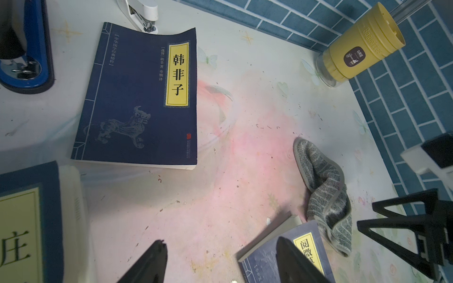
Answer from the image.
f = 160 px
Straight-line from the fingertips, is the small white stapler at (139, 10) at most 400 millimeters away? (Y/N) Y
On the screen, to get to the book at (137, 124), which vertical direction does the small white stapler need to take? down
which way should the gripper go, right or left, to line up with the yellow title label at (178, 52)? left
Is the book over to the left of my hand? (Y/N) Y
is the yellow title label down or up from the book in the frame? up
